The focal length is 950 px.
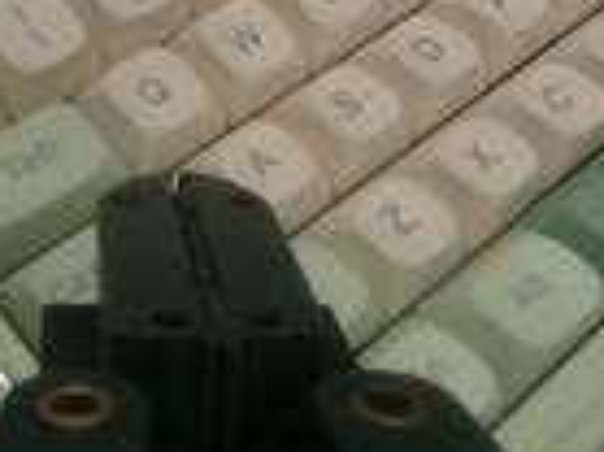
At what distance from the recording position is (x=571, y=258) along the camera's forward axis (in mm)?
146

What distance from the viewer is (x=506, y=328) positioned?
137mm

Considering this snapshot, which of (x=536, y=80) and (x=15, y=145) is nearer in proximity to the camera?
(x=15, y=145)

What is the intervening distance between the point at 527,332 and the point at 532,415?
0.036ft

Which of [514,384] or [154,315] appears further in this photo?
[514,384]

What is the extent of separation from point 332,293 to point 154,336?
5.8 cm

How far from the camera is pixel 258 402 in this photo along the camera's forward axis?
0.078 metres

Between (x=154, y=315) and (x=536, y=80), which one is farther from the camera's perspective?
(x=536, y=80)

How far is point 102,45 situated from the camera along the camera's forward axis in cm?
14.5

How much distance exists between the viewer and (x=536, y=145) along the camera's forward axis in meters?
0.158

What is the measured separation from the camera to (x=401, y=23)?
164 millimetres

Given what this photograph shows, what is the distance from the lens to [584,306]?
0.143 m

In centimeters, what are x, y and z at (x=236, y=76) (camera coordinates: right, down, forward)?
(-1.0, -2.3, 14.7)

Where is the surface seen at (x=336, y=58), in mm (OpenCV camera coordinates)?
(5, -28, 160)

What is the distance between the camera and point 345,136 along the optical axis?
0.146 m

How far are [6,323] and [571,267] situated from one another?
8.0 cm

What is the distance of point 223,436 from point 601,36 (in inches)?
4.68

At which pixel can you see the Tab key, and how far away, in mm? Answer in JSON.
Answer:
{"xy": [23, 176], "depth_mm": 127}
